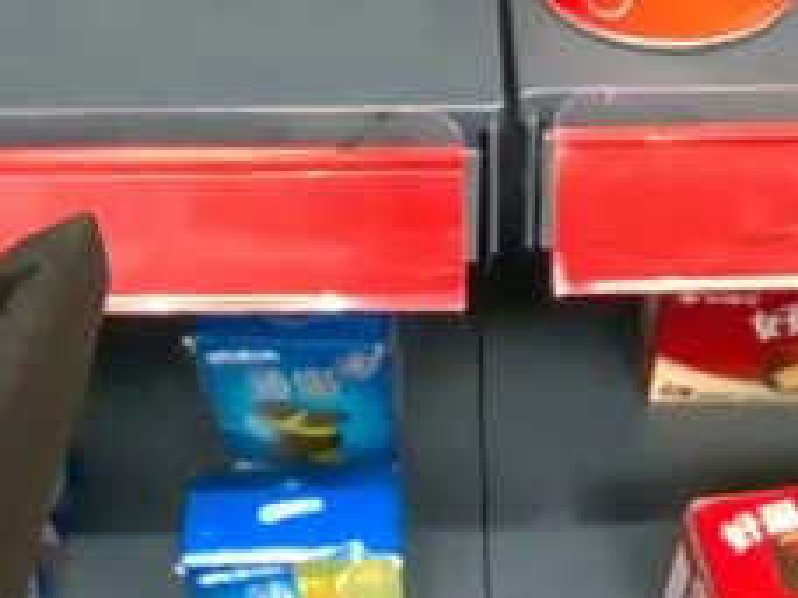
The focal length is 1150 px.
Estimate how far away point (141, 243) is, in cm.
26.8
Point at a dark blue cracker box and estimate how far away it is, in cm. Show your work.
Pixel: (292, 540)
Opposite edges: (183, 575), (400, 566)
Apparent span = √((400 - 183)² + (575 - 566)²) = 217 px
Real span ≈ 9.7 cm
Distance = focal length · real span / apparent span = 1150 · 9.7 / 217 = 51.4 cm
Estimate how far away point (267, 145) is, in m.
0.26
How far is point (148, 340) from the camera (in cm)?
72.1
